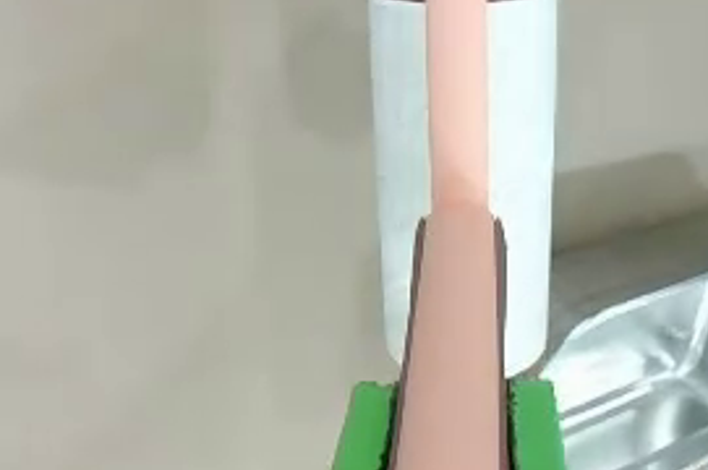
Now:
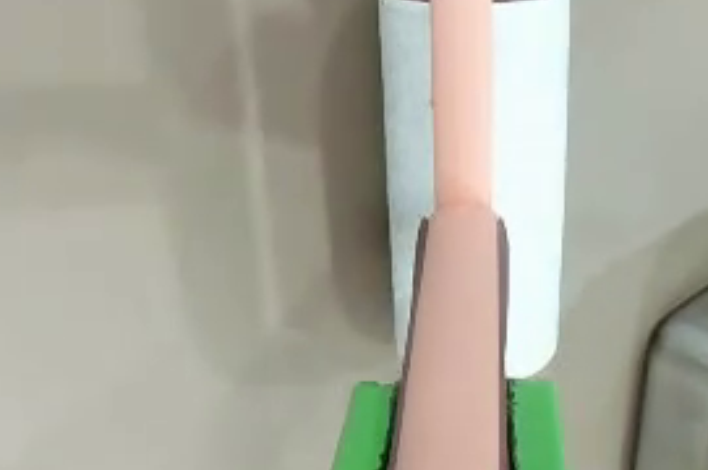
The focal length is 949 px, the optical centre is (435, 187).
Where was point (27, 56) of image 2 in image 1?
out of view
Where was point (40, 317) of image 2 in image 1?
out of view
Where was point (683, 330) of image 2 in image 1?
hidden
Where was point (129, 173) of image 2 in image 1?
out of view
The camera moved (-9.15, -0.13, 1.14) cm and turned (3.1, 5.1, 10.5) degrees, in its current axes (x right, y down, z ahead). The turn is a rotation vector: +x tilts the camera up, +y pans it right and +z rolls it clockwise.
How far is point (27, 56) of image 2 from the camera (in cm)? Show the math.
Match in image 1: out of view, so can't triangulate
Depth ≈ 17.3 cm
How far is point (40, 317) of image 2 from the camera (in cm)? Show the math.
Match in image 1: out of view, so can't triangulate
Depth ≈ 19.0 cm
